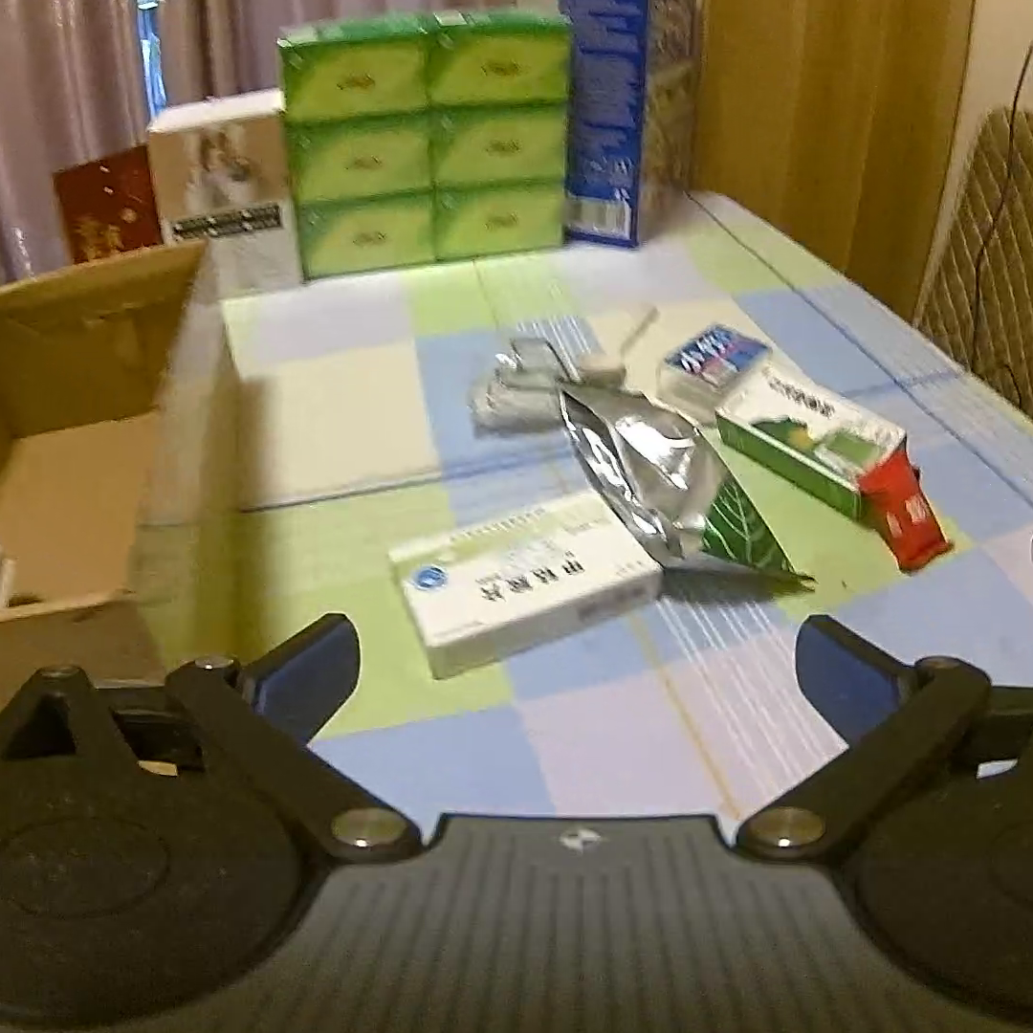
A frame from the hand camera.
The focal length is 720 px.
Of the cardboard box at (x=632, y=32) and the spray box at (x=505, y=585), nearest the camera position is the spray box.
Measured end to end, the spray box at (x=505, y=585) is approximately 11.8 centimeters.
